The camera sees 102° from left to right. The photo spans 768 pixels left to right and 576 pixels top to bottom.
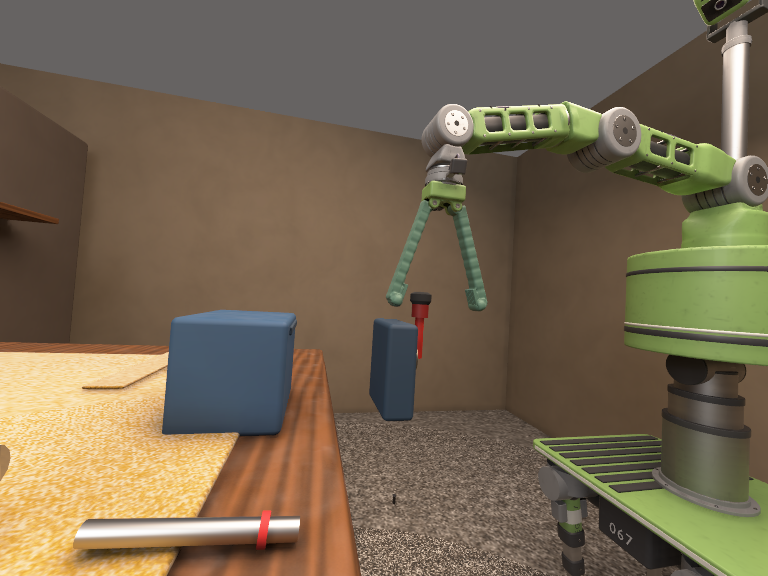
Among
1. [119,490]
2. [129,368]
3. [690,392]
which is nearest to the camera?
[119,490]

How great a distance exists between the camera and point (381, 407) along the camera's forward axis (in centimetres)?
48.7

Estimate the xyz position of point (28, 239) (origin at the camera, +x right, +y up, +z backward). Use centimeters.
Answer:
(-197.4, 26.9, -172.9)

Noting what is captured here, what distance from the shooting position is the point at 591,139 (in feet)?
2.107

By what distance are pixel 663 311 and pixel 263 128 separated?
2.725 m

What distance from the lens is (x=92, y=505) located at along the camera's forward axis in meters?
0.251

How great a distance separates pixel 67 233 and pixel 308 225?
1524 mm

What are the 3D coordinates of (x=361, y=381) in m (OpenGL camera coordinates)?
(-0.189, -0.786, -2.618)

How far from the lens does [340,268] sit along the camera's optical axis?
2.597 m

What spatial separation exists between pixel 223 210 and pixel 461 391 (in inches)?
98.78

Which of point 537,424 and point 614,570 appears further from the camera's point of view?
point 537,424

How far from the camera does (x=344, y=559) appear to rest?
0.224m

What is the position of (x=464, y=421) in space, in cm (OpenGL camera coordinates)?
(66.1, -109.7, -255.9)

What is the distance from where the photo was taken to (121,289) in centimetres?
224.5

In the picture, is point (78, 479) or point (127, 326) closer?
point (78, 479)

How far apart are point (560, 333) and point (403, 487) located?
5.172ft

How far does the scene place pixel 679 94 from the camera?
5.422ft

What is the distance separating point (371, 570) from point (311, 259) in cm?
197.5

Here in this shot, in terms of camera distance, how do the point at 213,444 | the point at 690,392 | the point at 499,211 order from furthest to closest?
the point at 499,211
the point at 690,392
the point at 213,444

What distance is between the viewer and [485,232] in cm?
290.1

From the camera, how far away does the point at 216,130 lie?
7.891ft

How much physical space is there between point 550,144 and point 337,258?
207.3 cm

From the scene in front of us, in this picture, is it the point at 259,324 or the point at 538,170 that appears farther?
the point at 538,170
